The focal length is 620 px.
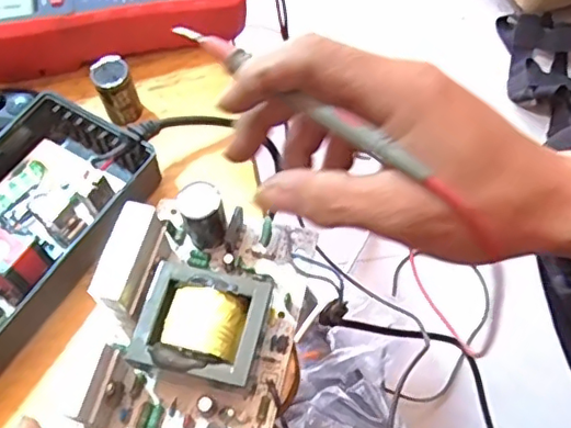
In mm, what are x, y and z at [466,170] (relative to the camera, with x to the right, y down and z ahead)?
(71, -17, 240)

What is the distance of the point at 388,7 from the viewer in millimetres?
1343

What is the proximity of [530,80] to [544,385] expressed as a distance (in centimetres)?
50.0

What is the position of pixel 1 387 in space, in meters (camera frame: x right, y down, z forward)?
(-0.135, 0.083, 0.304)

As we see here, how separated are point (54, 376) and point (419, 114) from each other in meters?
0.205

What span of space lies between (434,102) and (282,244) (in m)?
0.121

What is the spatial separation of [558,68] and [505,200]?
2.898 ft

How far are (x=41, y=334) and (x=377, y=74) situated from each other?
0.211m

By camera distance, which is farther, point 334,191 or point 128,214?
point 128,214

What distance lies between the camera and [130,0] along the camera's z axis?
0.369m

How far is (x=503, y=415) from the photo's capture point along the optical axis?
0.794 metres

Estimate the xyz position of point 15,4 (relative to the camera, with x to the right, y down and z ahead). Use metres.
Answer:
(-0.161, -0.125, 0.365)

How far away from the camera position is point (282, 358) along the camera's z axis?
0.301m

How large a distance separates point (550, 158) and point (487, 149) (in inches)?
1.35

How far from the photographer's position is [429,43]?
1.242 meters

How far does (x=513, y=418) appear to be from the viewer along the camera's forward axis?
2.594 ft

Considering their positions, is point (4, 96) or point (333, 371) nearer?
point (4, 96)

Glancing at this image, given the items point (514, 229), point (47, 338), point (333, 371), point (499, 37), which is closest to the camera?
point (514, 229)

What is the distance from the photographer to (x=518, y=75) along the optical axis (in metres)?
1.034

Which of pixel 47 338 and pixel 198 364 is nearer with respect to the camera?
pixel 198 364

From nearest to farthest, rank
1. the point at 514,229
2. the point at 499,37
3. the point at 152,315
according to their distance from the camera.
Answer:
the point at 514,229 → the point at 152,315 → the point at 499,37

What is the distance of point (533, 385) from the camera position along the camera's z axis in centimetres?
79.4

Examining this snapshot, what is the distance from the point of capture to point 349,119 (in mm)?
251
